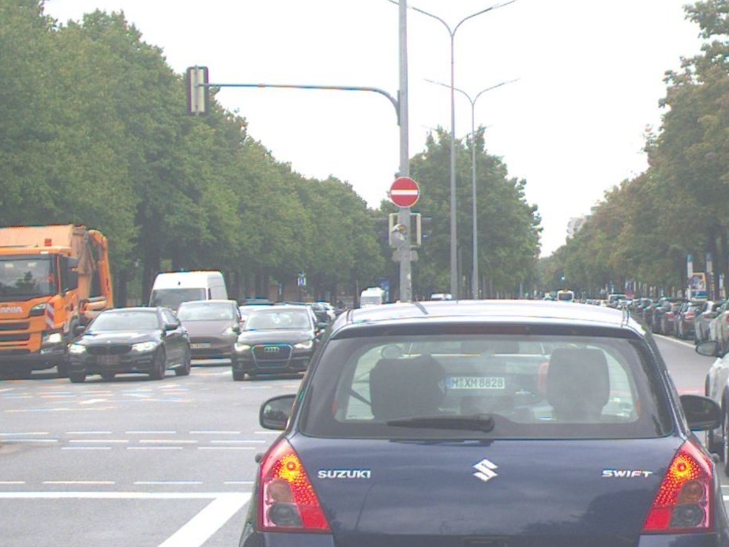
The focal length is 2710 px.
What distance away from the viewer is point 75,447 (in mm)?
26959

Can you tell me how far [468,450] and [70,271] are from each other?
51624 mm

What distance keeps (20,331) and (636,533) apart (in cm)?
5087

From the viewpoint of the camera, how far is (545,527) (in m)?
8.49

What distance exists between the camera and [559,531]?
848 centimetres

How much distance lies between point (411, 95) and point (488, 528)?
4505 centimetres

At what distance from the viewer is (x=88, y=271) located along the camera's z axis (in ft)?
193

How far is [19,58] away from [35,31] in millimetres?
956

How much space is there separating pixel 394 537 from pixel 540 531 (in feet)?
1.53

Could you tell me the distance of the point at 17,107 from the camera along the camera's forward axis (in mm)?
66294

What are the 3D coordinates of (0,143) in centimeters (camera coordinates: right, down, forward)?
(-970, -343, 7278)

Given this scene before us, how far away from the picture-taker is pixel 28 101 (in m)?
73.9

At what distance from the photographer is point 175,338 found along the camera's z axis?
2134 inches

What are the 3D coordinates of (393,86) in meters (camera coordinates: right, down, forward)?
(0.57, -3.66, 53.50)

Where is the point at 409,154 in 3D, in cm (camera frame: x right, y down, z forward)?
(89, -232, 5338)

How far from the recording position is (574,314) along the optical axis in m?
9.52

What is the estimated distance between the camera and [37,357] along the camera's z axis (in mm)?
58385
